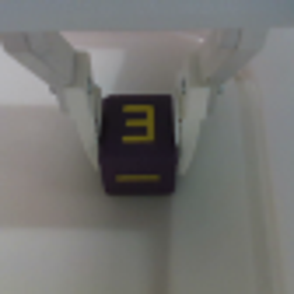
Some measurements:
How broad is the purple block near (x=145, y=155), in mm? Looks like 34 millimeters.
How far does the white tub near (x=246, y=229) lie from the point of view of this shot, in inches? 6.5 inches or so.
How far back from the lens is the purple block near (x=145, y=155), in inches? The depth is 6.6 inches.
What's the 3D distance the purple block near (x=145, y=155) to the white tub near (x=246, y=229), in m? Estimated: 0.056 meters.
